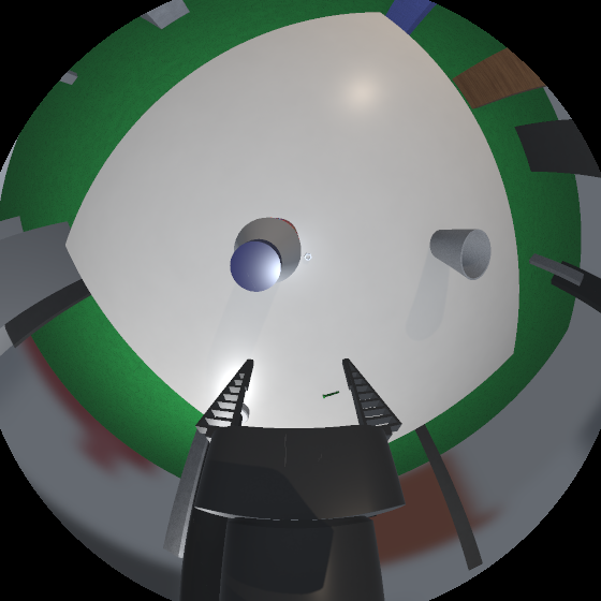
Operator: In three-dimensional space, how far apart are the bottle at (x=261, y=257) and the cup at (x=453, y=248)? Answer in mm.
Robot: 265 mm
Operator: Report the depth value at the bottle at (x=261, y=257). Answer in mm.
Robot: 111 mm
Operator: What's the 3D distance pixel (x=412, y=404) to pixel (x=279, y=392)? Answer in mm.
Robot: 371 mm
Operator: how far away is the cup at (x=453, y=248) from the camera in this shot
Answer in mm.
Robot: 222 mm
